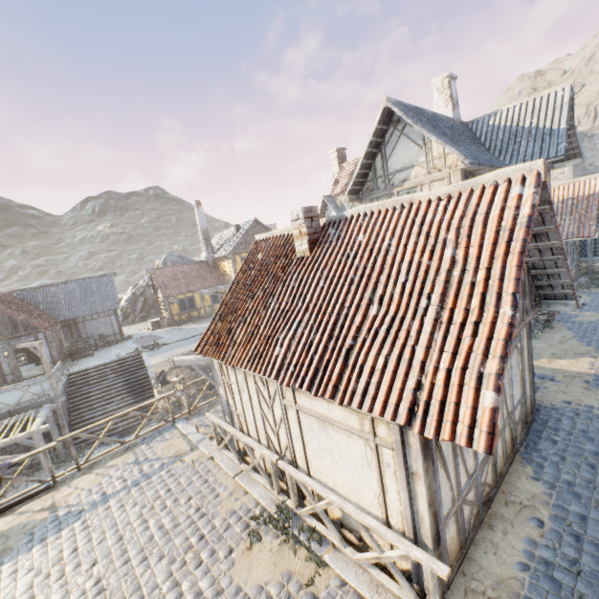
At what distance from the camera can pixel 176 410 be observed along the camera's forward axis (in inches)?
720

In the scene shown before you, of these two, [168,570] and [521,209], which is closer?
[521,209]

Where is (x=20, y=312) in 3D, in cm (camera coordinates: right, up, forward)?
(-1877, -86, 2050)

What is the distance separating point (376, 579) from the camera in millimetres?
4857

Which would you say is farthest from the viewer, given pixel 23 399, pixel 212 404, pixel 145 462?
pixel 23 399

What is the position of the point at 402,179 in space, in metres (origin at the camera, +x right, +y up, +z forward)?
(4.04, 4.72, 12.03)

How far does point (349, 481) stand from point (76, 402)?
20.0m

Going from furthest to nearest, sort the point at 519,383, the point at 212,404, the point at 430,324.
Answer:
the point at 212,404 → the point at 519,383 → the point at 430,324

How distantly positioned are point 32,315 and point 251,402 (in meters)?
22.5

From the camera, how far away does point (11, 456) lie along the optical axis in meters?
12.9

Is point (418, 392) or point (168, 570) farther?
point (168, 570)

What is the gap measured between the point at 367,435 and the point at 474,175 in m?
10.5

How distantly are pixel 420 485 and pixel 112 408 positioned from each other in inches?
788

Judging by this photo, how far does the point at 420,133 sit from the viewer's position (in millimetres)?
11113

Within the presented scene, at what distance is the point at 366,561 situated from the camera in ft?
16.2

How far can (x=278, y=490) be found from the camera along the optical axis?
6.79 m

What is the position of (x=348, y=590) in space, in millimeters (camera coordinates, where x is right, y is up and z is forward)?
(783, -4626, 4899)

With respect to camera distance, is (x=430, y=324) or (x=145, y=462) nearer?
(x=430, y=324)

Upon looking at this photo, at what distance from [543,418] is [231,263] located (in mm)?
26578

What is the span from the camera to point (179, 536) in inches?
253

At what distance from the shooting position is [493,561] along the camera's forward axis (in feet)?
16.3

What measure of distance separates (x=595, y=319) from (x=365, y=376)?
15121 mm

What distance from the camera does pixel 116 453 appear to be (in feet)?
32.5
